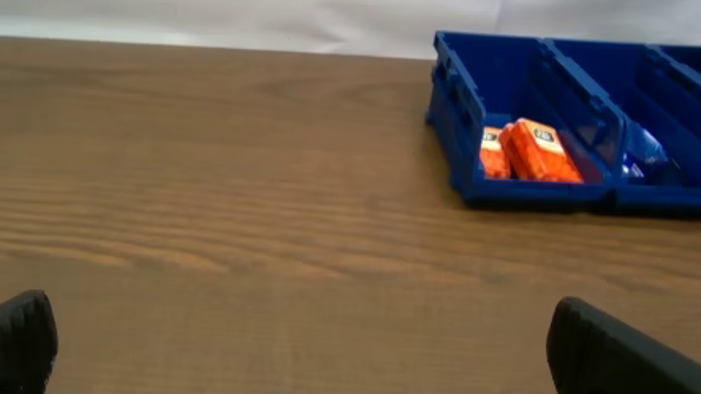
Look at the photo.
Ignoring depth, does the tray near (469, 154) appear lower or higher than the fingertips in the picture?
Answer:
higher
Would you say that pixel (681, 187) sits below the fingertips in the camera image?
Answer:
no
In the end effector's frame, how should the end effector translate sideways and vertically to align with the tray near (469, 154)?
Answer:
right by 11 centimeters, down by 10 centimeters
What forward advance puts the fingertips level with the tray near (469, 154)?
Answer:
26 centimeters
